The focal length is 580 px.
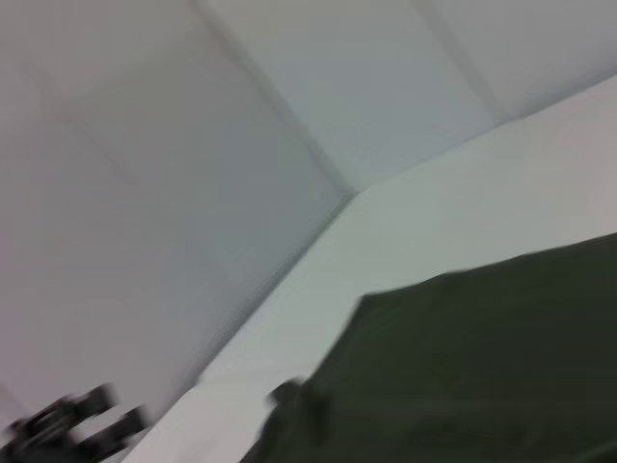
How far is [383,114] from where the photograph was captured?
1.12m

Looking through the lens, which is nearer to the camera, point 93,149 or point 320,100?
point 93,149

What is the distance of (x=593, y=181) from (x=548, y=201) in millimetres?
52

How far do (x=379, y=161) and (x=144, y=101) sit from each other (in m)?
0.47

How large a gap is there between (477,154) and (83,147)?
64.3cm

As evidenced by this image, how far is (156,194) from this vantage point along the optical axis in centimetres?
100.7

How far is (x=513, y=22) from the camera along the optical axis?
88.4cm

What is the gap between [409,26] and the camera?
0.97 metres

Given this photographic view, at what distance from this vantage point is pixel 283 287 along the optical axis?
1088 mm

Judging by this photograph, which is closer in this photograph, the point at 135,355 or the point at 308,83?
the point at 135,355

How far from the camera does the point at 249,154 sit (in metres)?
1.16

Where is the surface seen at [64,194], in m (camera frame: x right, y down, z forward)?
(-0.383, -0.059, 0.903)

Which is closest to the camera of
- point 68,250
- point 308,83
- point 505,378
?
point 505,378

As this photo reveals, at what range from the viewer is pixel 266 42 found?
1.15 meters

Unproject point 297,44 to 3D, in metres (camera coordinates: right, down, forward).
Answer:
(-0.032, -0.356, 1.110)

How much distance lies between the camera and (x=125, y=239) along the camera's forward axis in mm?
950

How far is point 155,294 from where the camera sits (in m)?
0.96

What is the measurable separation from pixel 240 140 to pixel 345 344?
1.938ft

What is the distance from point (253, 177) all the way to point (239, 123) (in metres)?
0.11

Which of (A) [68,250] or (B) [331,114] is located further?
(B) [331,114]

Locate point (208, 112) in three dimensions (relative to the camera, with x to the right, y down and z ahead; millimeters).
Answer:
(-202, -231, 1123)

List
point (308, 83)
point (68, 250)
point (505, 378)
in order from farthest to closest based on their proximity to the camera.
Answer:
point (308, 83)
point (68, 250)
point (505, 378)

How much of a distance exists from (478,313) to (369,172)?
2.341 feet
